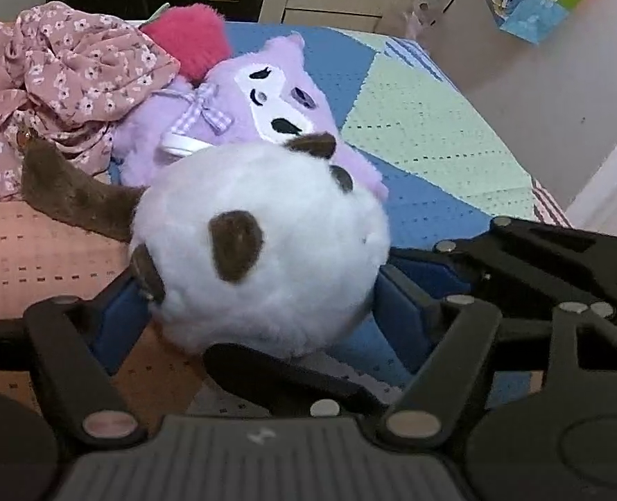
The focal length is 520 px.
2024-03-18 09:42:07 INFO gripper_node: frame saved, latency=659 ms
**Question:** Camera distance of the spot at pixel 19,87? Reply in plain English.
**Answer:** 19.2 cm or so.

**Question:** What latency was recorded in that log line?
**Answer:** 659 ms

**Question:** what's the real distance the floral cloth located at 45,87 to the spot at pixel 198,253
Reply in plain English.
**Answer:** Approximately 10.7 cm.

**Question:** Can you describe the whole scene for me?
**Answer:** A gripper with blue pads reaches around a fluffy white and brown stuffed toy on a patchwork cover. Behind it are a purple plush with a checked bow, a fuzzy pinkish-red item and a bunched-up pink floral cloth. A pale wall is visible at the upper right.

**Question:** Please compare the floral cloth located at 45,87 and the purple plush located at 253,101 and say which is nearer to the camera. Reply in plain English.
**Answer:** The floral cloth.

**Question:** The patchwork bed cover located at 426,115 — depth? Reply in plain English.
**Answer:** 31.6 cm, roughly.

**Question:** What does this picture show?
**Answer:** A black gripper is closing around a round white plush toy with brown patches on a colorful patchwork cover.

